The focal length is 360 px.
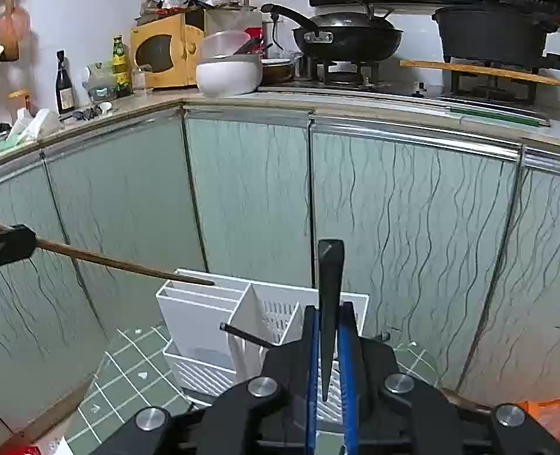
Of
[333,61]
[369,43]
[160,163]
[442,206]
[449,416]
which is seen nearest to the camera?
[449,416]

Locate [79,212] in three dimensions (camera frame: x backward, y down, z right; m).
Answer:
(-0.840, -0.039, -0.532)

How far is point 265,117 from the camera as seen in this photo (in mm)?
845

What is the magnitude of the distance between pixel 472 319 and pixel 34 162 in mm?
1080

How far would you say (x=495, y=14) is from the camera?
59.8 centimetres

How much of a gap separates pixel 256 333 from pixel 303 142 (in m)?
0.504

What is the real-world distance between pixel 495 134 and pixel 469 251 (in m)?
0.244

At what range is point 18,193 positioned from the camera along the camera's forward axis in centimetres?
68.6

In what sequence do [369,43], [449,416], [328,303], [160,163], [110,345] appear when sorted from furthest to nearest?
[160,163] > [369,43] > [110,345] > [328,303] > [449,416]

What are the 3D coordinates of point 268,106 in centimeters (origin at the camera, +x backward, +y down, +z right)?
(-82.6, -28.8, -3.2)

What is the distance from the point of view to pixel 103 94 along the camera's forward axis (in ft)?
4.034

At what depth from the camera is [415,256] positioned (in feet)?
2.431

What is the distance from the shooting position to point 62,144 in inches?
29.61

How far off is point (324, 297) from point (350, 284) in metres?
0.811

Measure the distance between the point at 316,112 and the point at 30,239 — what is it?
0.675 metres

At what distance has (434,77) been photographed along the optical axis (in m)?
1.069

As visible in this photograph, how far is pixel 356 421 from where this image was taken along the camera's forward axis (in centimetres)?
7.1

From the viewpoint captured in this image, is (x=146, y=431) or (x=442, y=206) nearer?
(x=146, y=431)

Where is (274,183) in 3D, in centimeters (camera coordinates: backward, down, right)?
(-91.1, -11.3, -1.6)

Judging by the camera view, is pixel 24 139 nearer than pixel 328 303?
No

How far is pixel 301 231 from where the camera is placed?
3.023 feet

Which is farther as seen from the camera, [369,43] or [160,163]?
[160,163]

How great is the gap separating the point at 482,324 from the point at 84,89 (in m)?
1.567
